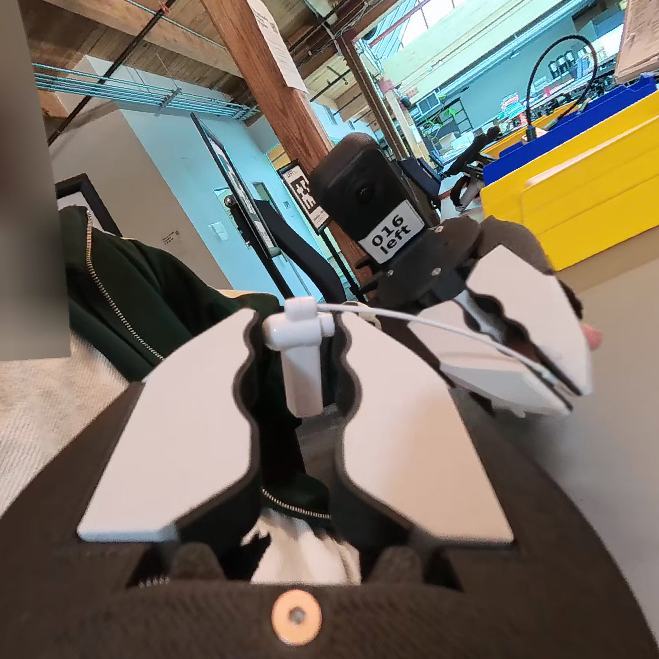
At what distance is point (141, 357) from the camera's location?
0.31 metres

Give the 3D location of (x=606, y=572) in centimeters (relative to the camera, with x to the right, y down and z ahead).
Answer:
(4.0, 3.6, 6.3)

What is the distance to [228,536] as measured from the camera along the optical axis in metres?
0.07

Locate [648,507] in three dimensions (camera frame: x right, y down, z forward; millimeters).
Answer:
(141, 81, 192)

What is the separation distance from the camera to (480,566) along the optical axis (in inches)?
2.42

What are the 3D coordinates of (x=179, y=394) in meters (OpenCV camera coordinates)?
(-0.035, 0.015, 0.089)

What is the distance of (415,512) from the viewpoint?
6.8cm

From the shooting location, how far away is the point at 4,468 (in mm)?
200

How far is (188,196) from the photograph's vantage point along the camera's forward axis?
4.34 meters

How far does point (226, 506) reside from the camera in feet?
0.22

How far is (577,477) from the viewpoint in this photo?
0.735 feet

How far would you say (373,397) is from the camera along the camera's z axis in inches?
3.65
